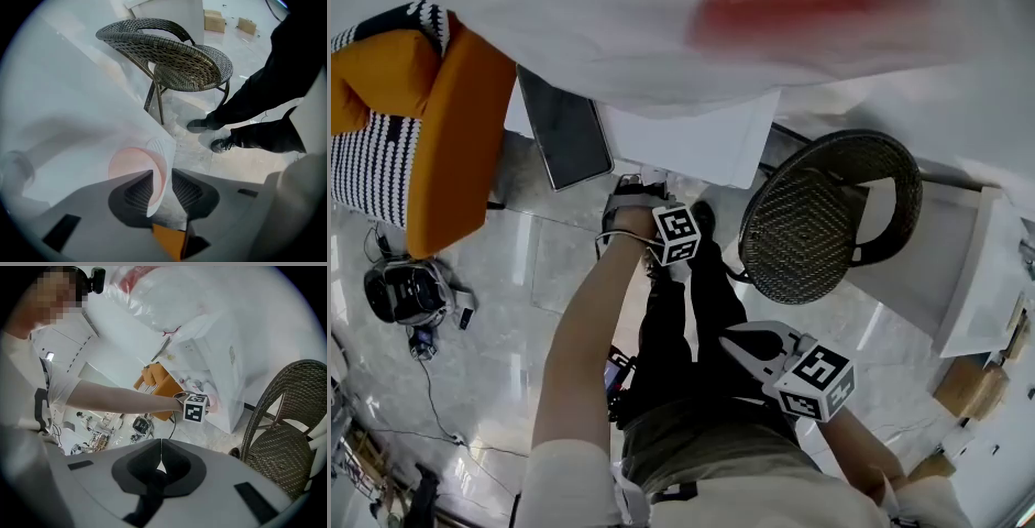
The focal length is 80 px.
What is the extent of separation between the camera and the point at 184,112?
656mm

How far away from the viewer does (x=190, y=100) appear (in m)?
0.66

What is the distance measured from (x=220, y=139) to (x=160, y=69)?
0.65m

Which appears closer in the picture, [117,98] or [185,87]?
[117,98]

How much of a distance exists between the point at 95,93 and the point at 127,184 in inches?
3.51

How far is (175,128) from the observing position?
64.8cm

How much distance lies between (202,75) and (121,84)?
0.44 m

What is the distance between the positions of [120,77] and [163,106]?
1.428ft

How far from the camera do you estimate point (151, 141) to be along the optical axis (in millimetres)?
173

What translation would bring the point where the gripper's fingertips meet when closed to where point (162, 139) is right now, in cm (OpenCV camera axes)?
(-1.2, -2.9, 12.7)

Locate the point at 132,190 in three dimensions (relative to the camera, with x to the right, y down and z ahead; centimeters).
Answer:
(-3.0, 5.7, 6.1)

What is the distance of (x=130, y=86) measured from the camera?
0.46m

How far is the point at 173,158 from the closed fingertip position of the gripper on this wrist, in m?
0.47

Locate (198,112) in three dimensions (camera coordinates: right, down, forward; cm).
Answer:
(30.9, -16.3, 62.5)

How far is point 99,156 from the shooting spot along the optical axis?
6.5cm

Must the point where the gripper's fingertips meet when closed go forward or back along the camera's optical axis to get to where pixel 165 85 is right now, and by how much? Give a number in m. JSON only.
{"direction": "forward", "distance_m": 0.219}

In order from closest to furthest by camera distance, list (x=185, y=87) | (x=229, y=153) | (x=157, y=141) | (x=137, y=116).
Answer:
(x=137, y=116)
(x=157, y=141)
(x=185, y=87)
(x=229, y=153)

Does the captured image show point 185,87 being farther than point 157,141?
Yes

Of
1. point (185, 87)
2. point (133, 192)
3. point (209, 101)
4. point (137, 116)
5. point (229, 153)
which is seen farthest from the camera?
point (209, 101)

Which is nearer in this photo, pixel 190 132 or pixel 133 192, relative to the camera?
pixel 133 192

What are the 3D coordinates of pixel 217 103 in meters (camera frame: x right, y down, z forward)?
(0.498, -0.261, 0.596)

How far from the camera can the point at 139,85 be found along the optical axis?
1.806ft

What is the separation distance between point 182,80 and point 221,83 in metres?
0.16

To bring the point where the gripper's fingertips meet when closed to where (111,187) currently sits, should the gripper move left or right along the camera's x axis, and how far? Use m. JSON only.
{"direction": "left", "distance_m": 0.057}

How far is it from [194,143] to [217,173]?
0.31 metres

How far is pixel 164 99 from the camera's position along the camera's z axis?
72.3cm

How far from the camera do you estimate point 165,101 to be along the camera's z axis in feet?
2.35
